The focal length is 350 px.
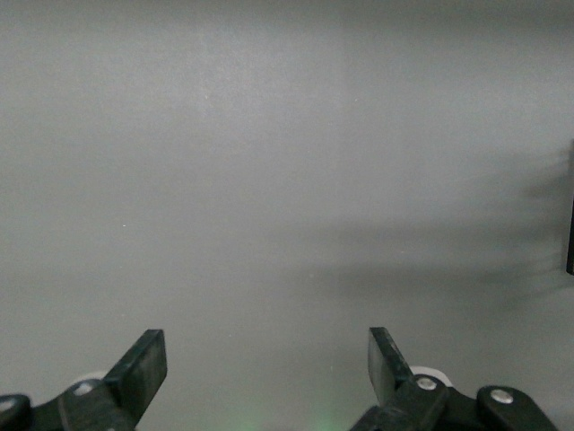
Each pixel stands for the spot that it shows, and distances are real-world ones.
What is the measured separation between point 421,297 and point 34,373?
0.724 m

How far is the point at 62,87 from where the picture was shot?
0.532m

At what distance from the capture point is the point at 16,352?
2.087 ft

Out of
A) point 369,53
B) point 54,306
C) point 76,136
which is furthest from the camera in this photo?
point 54,306

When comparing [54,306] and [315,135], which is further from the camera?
[54,306]

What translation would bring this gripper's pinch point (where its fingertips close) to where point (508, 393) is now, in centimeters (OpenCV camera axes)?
(7.0, -1.4, -6.9)

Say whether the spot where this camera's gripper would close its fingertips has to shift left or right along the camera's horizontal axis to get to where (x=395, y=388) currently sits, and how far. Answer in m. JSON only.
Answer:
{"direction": "right", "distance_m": 0.045}

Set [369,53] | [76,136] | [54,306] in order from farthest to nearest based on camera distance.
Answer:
[54,306]
[76,136]
[369,53]

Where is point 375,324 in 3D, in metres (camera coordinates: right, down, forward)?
(0.150, 0.185, 0.610)

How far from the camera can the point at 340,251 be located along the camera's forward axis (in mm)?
582

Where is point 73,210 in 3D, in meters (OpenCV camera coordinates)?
(-0.361, -0.015, 0.575)

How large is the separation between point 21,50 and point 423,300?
0.752m

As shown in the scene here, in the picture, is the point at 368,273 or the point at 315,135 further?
the point at 368,273

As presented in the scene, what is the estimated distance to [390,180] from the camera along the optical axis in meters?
0.554

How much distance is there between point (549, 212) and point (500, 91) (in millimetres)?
214

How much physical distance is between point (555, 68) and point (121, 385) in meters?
0.663

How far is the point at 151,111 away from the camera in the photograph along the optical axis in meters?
0.537

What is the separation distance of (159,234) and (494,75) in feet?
1.909

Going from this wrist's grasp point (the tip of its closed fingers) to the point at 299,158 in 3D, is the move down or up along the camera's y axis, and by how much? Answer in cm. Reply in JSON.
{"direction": "up", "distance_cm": 15.8}

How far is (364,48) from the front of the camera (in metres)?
0.512

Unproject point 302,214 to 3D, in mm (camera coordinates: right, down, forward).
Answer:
(21, -9, 569)

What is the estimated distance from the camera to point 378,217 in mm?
567

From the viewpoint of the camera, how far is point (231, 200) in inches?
22.28

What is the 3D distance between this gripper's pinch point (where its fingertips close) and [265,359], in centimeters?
50.5

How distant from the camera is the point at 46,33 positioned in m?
0.516

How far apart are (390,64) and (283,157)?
0.211m

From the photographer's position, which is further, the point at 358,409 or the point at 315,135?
the point at 358,409
